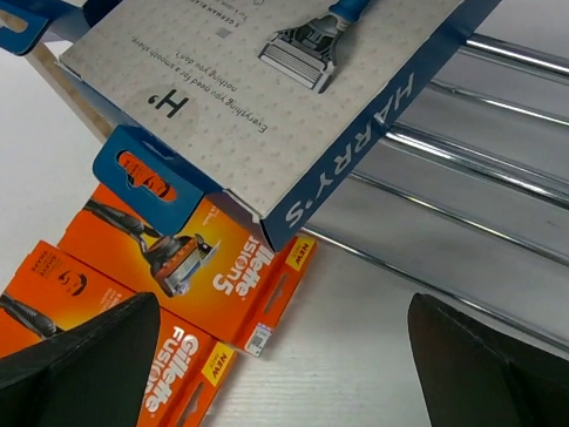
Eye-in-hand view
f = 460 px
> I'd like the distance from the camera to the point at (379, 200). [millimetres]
Estimated at 387 mm.
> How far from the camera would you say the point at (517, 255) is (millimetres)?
Maybe 354 mm.
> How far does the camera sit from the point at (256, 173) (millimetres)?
It's about 151 mm away.
